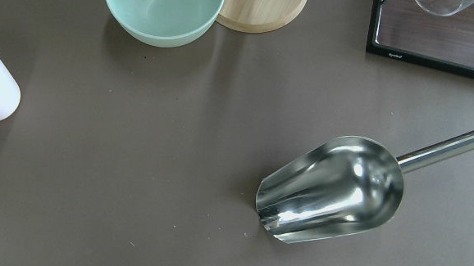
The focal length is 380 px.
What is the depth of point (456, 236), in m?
0.415
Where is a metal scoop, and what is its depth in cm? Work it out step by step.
Location: (341, 189)
Edge pixels: (359, 136), (373, 227)
Size in the image = √((373 − 359)² + (227 − 136)²) = 92 px
True size ≈ 9.3 cm
Depth = focal length × true size / size in the image = 380 × 9.3 / 92 = 38.4 cm
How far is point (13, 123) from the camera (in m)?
0.429
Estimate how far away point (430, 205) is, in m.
0.423
